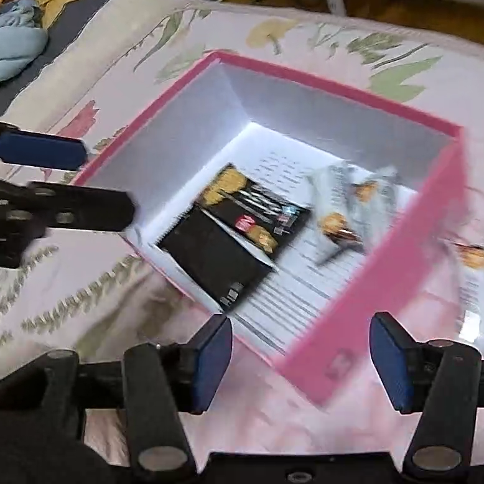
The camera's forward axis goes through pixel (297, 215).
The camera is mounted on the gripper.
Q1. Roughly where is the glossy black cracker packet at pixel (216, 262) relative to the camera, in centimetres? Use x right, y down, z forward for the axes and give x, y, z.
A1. (-7.5, 3.7, 42.4)

